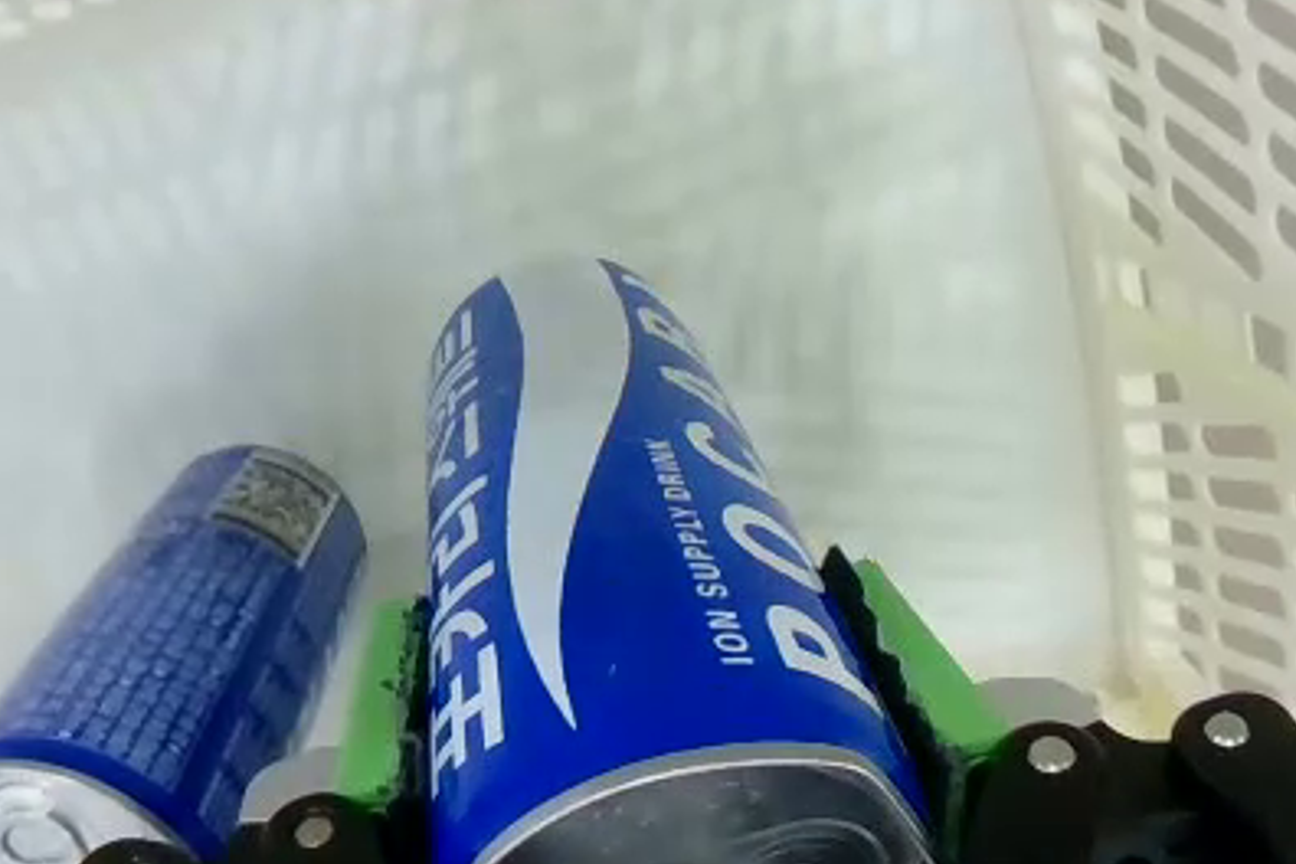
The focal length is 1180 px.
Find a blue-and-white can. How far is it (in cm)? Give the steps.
Position in the image: (620, 525)
Opposite edges: (427, 687), (840, 618)
Apparent span = √((840 − 427)² + (687 − 618)²) = 419 px
Physical span ≈ 4.6 cm
Depth = focal length × physical span / apparent span = 1180 × 4.6 / 419 = 13.0 cm
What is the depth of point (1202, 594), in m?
0.241
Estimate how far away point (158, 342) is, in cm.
26.4
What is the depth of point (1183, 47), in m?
0.187
